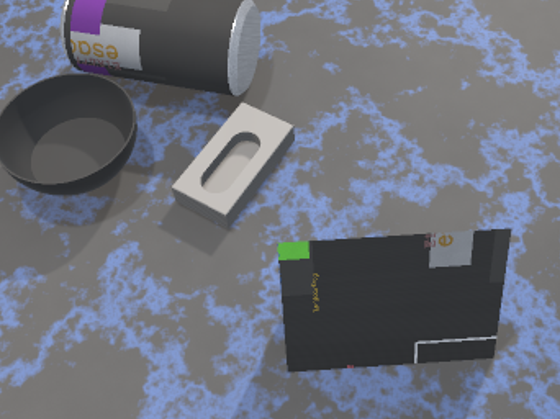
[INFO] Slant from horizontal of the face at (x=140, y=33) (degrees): 44 deg
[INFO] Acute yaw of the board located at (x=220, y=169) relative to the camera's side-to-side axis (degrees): 58 deg
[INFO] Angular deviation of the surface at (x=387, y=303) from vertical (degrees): 24 deg
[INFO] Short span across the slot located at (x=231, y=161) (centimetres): 2.0 centimetres
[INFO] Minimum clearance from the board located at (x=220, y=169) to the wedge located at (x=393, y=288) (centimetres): 6.5 centimetres
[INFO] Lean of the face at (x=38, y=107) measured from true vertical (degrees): 21 deg
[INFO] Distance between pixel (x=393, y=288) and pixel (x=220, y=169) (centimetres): 15.2 centimetres
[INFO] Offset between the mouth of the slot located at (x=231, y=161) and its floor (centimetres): 1.0 centimetres
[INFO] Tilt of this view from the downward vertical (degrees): 31 deg
